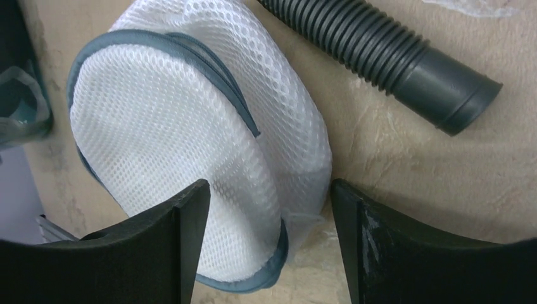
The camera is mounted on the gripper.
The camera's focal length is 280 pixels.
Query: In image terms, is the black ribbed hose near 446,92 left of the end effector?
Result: No
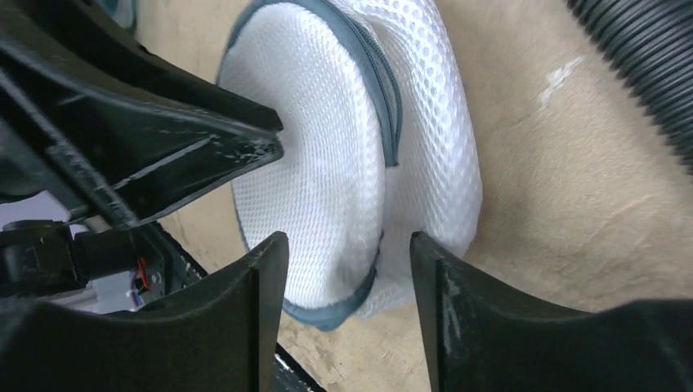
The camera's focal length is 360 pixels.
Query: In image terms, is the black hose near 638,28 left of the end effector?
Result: No
